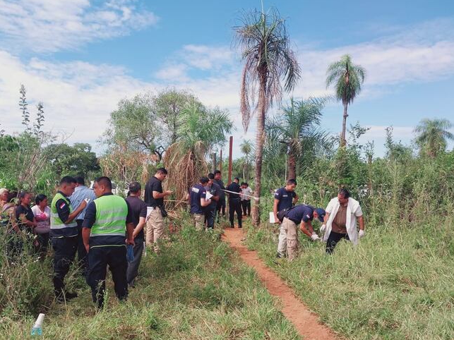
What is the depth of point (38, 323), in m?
3.412
